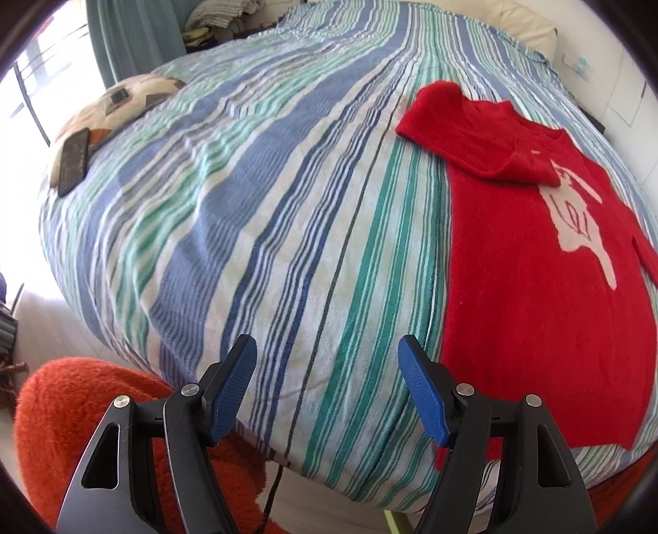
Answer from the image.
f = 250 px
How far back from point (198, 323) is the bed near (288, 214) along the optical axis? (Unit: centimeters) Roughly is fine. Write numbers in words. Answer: three centimetres
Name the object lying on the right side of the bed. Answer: It is a red sweater with a pale animal design on it.
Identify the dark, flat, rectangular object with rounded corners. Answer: It appears to be a smartphone.
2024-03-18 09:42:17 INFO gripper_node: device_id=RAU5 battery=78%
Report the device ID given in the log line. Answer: RAU5
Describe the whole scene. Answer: A bed with a blue, green and white striped cover fills most of the view, with a red sweater laid out on the right and a dark phone near the left edge. Two black gripper fingers with blue pads reach in from the bottom, and a fuzzy orange-red item sits at the lower left. Bright light comes in from the upper left, beside a blue-grey curtain.
